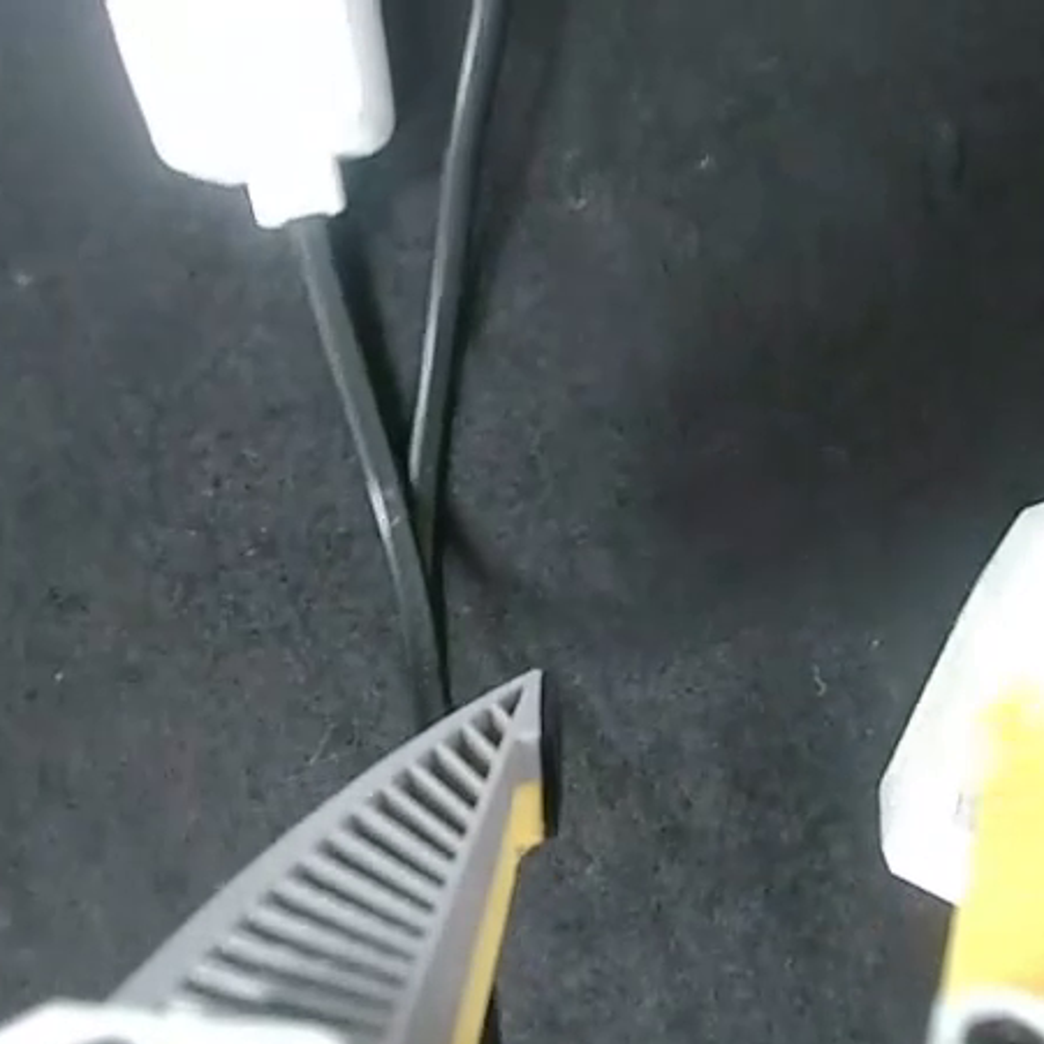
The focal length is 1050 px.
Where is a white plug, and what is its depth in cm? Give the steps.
Pixel: (258, 91)
Endpoints: (144, 113), (392, 113)
Size in the image = 392 - 144 = 248 px
Actual size: about 3.1 cm
Depth = focal length * actual size / size in the image = 1050 * 3.1 / 248 = 13.1 cm
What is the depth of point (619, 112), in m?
0.141
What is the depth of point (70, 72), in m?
0.151
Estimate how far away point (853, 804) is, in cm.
15.5
